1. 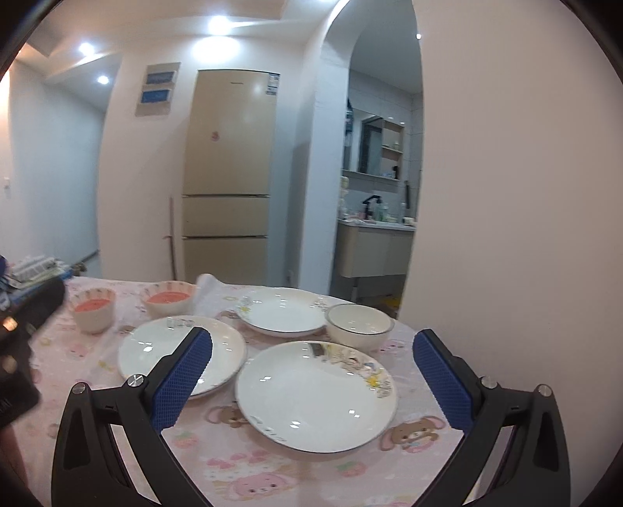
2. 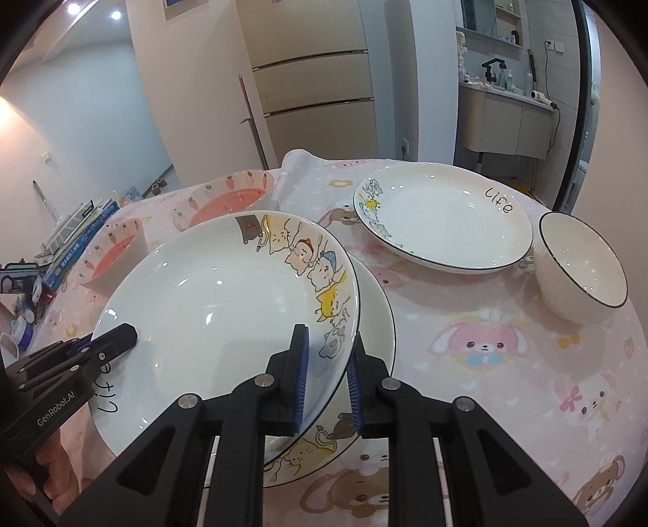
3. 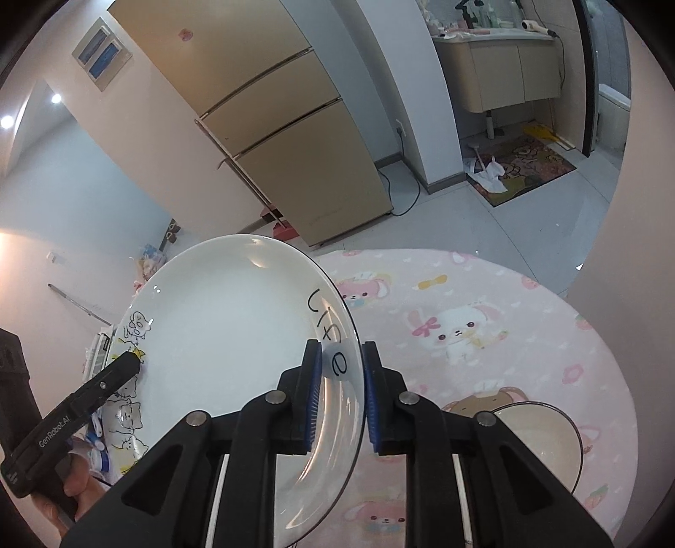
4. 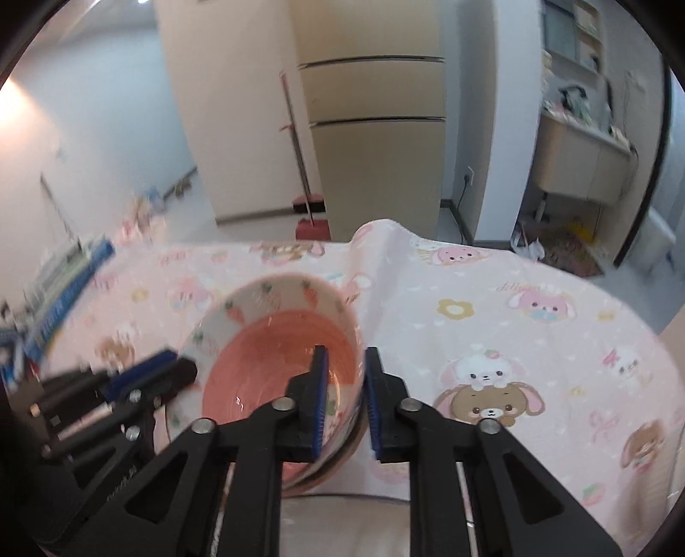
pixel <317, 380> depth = 0.1 meters
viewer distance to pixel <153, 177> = 2.2 meters
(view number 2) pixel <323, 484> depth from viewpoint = 0.1 meters
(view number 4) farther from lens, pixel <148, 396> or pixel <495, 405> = pixel <495, 405>
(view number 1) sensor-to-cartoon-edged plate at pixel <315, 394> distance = 0.3 meters
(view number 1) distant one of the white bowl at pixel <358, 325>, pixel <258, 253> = pixel <258, 253>
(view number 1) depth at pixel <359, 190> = 2.1 meters
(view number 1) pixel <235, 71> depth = 1.1 meters
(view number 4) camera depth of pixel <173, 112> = 2.2 meters
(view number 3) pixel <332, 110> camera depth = 0.9 meters
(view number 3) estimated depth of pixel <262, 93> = 0.8 meters
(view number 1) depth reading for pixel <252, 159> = 1.3 meters
